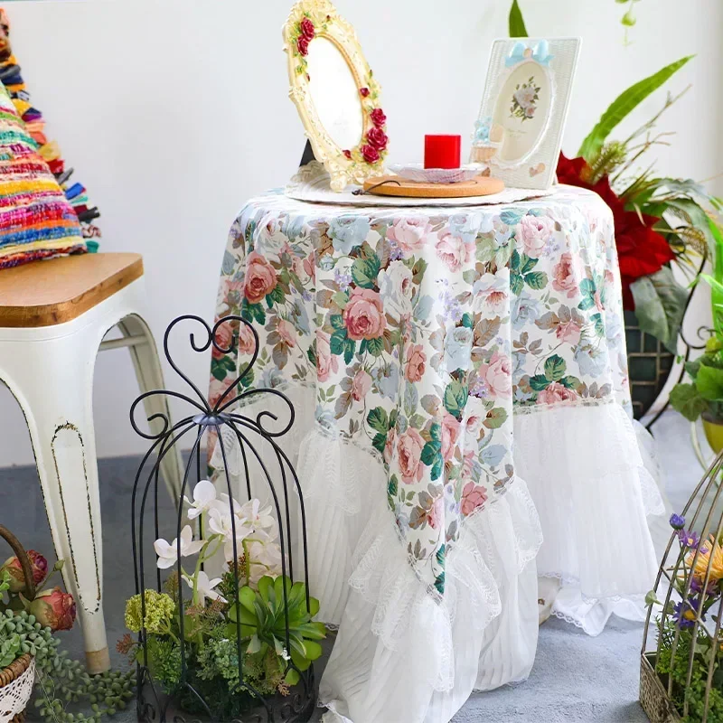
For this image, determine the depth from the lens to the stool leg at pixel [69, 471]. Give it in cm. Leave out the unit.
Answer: 171.3
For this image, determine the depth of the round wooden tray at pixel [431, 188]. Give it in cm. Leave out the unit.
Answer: 169.4
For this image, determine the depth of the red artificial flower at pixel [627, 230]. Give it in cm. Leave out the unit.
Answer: 214.0
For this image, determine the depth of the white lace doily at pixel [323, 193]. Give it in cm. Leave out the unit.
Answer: 179.5
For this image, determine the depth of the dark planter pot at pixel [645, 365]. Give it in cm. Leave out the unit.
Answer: 225.7
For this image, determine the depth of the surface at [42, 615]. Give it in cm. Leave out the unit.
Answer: 165.1
